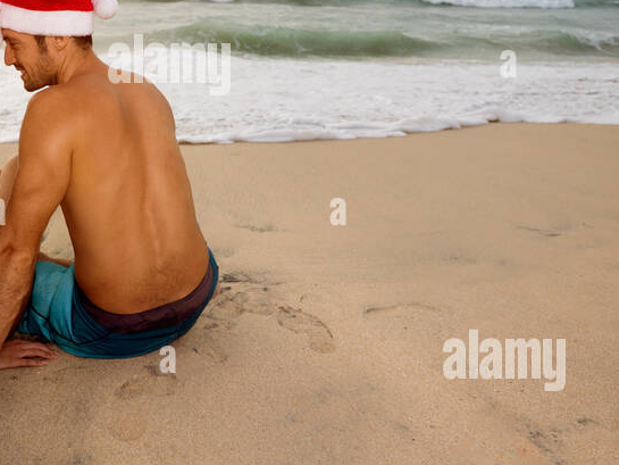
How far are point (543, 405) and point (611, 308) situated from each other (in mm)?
1049

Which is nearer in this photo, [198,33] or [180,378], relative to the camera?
[180,378]

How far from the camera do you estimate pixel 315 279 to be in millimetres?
3832

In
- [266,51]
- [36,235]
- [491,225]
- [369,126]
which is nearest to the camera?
[36,235]

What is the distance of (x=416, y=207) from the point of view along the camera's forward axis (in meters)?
5.04

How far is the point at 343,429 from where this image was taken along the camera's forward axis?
271cm

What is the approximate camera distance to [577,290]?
3.98 m

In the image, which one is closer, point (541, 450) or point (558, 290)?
point (541, 450)

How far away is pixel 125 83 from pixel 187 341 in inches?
49.8

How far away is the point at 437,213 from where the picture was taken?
495 cm

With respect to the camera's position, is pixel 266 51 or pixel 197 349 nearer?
pixel 197 349

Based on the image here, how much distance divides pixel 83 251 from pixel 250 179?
2.96 m

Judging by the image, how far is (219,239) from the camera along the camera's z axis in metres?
4.23

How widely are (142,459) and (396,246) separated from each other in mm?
2375

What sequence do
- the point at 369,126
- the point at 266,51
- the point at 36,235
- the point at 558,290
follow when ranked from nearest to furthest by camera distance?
the point at 36,235 → the point at 558,290 → the point at 369,126 → the point at 266,51

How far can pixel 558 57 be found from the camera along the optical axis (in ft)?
51.7

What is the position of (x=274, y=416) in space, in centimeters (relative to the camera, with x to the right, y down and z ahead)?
(-17, 70, 271)

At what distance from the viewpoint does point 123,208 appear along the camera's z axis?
238cm

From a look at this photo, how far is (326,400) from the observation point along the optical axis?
2843 mm

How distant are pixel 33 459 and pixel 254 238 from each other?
7.27 ft

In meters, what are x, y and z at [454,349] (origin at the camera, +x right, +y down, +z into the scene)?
(0.62, 0.50, 3.31)

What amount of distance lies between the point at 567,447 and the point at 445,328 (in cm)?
83

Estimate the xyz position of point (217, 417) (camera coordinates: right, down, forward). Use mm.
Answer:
(-381, 705, 2660)
